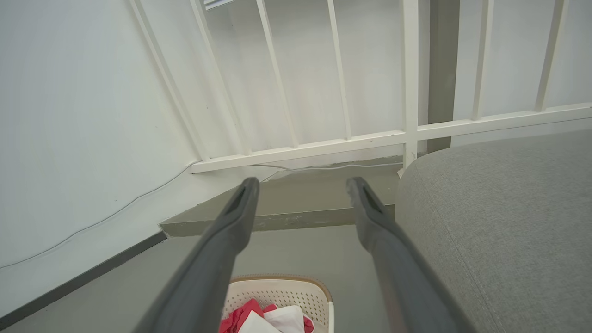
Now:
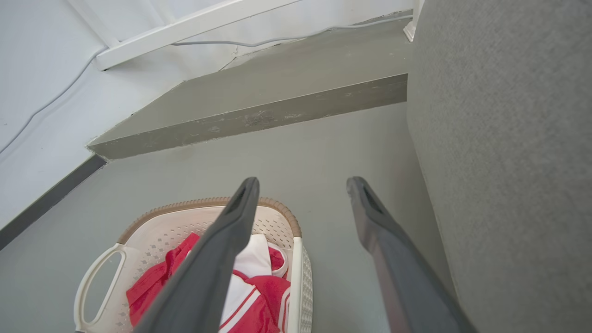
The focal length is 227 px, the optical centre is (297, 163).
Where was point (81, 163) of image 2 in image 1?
[150, 236]
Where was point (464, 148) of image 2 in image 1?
hidden
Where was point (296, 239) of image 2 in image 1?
[329, 303]
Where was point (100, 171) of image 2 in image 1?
[159, 244]
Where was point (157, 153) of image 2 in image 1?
hidden
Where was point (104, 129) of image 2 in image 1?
[176, 212]
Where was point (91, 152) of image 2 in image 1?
[160, 229]
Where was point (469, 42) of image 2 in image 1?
[411, 210]
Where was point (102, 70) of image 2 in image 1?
[191, 173]
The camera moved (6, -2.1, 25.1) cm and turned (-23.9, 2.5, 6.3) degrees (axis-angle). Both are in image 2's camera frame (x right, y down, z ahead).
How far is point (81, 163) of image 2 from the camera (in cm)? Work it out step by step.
In image 1: (150, 236)
Lens distortion: too large to triangulate
Estimated depth ≈ 70.4 cm
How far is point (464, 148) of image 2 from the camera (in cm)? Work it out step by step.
In image 1: hidden, so can't triangulate
Estimated depth ≈ 17.1 cm
